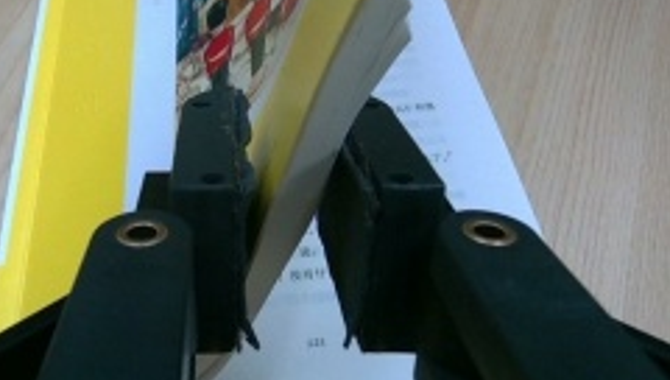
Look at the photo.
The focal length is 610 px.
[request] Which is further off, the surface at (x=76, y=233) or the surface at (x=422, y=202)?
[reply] The surface at (x=76, y=233)
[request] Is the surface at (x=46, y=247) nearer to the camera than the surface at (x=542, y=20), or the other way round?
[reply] The surface at (x=46, y=247)
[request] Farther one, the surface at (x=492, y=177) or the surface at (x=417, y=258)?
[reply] The surface at (x=492, y=177)
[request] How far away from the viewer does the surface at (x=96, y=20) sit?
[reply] 21.0 centimeters
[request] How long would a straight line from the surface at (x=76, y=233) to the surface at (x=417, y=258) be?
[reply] 11.9 centimeters
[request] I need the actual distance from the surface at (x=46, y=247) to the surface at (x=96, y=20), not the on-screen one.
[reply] 9.2 centimeters
